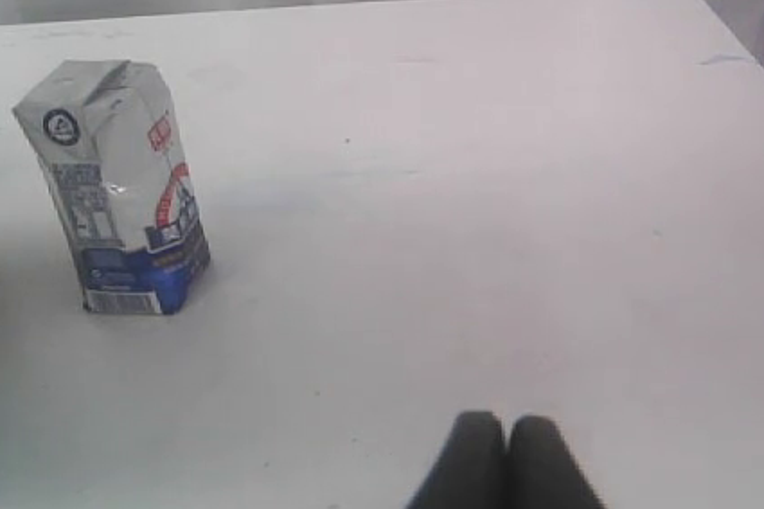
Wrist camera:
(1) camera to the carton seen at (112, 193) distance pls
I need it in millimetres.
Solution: Maybe 364 millimetres.
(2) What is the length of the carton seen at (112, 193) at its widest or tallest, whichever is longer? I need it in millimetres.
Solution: Probably 113 millimetres.
